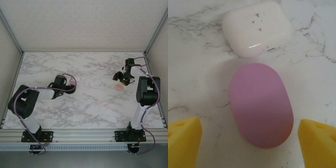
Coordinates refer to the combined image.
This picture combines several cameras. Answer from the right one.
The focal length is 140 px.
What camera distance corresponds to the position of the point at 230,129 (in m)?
0.107

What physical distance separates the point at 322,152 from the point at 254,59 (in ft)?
0.289

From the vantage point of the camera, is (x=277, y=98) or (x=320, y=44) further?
(x=320, y=44)

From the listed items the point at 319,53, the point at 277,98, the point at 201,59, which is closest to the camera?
the point at 277,98

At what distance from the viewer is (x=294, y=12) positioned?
149 mm

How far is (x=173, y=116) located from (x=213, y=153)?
4.2 cm

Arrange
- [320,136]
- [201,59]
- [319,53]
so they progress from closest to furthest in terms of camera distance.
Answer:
[320,136] → [201,59] → [319,53]

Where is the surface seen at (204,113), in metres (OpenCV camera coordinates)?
(-0.037, 0.024, 0.107)

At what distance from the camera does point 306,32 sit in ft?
0.476

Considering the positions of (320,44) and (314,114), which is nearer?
(314,114)

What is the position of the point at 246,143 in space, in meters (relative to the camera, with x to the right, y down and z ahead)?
(-0.004, 0.047, 0.107)

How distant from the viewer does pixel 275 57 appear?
0.131m

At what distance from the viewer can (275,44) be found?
12.1 cm

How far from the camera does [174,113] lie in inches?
4.03

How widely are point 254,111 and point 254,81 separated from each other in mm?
20

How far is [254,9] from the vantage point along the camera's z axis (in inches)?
4.58

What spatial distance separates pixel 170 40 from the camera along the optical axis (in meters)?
0.116

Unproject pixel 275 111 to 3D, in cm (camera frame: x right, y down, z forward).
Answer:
(1.5, 1.9, 9.1)

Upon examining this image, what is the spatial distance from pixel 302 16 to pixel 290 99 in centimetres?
9.4

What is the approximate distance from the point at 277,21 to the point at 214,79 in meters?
0.073

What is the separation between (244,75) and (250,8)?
63mm

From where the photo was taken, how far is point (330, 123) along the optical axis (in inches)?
4.88
